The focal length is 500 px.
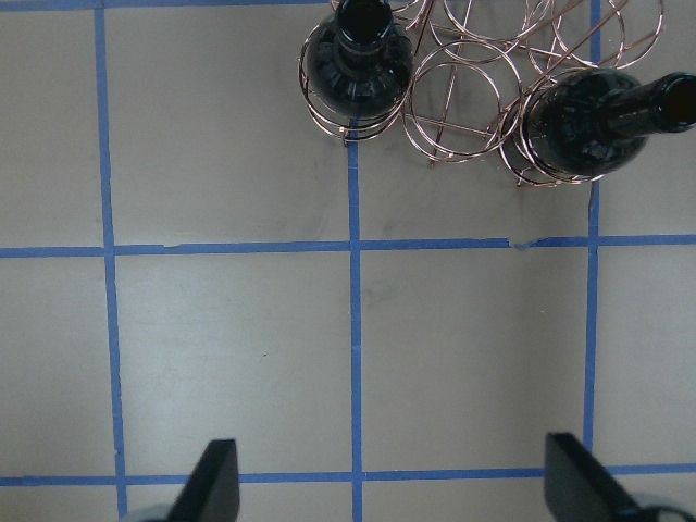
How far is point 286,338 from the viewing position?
506 mm

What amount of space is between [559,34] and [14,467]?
0.700 meters

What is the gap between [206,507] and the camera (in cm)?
11.3

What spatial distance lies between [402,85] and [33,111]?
38.0 cm

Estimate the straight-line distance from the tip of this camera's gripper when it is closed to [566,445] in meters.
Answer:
0.053

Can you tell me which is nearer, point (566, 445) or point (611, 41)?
point (566, 445)

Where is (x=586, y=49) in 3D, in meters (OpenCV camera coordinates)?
(0.224, -0.201, 0.483)

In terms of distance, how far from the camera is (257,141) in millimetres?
489

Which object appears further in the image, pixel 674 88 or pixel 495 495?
pixel 495 495

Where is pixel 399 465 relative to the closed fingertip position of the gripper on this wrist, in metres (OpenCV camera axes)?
(0.036, 0.155, 0.358)

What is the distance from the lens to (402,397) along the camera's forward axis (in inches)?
20.13

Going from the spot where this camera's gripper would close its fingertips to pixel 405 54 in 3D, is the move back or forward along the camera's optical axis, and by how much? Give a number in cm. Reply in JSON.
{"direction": "forward", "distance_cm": 16.1}

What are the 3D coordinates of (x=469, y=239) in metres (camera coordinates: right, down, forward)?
(0.114, -0.018, 0.498)

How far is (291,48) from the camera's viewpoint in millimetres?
482

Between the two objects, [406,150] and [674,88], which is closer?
[674,88]

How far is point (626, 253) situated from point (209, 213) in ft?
1.365

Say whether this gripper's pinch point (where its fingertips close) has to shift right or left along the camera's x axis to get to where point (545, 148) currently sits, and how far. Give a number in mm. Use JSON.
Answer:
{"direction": "right", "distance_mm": 123}

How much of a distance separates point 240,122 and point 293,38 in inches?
3.71

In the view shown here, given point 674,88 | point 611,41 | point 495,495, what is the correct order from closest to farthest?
1. point 674,88
2. point 611,41
3. point 495,495

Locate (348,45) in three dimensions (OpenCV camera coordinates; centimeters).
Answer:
(-0.3, -10.3, 24.4)

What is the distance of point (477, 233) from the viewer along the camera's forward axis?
1.632 feet

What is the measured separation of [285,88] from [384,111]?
18.2 centimetres

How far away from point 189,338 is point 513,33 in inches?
17.18

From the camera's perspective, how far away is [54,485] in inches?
20.39

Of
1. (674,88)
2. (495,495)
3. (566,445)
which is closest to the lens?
(566,445)

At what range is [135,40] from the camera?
48.1 centimetres

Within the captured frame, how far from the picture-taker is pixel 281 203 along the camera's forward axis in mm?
494
